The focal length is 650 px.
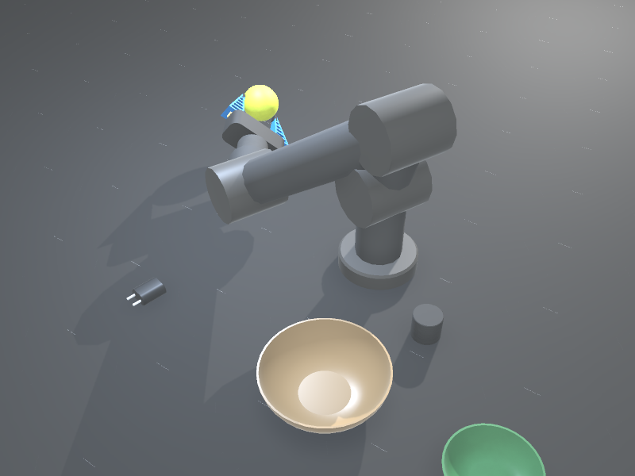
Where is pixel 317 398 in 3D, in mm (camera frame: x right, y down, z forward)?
(1, 237, 961)

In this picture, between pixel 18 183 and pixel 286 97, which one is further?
pixel 286 97

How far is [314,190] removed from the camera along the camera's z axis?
135.4 cm

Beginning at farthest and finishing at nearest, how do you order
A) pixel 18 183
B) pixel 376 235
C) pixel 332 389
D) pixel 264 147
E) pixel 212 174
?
pixel 18 183 → pixel 264 147 → pixel 212 174 → pixel 376 235 → pixel 332 389

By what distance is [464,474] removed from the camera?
869 millimetres

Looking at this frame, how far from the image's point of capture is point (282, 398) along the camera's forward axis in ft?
3.122

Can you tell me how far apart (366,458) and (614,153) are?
3.114 feet

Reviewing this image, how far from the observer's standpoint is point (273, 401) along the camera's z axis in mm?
932

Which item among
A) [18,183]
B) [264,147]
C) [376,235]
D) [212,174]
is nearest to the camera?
[376,235]

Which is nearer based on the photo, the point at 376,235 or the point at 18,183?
the point at 376,235

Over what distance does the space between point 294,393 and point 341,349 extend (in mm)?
101

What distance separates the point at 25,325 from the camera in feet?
3.541

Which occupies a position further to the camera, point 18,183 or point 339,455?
point 18,183

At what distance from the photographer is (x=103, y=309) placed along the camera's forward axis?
1105 millimetres

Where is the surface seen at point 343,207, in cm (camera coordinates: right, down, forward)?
(4.3, -5.1, 109.0)

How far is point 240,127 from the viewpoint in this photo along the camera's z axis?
126.6 centimetres

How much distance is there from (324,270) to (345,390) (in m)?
0.266

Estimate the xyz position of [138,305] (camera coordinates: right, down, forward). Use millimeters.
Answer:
(-306, 115, 1112)

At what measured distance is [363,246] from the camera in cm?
111.8

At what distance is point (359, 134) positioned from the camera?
37.76 inches

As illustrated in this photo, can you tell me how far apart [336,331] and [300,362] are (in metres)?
0.073

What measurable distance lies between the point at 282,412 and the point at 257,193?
398 millimetres

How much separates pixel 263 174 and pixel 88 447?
504 millimetres
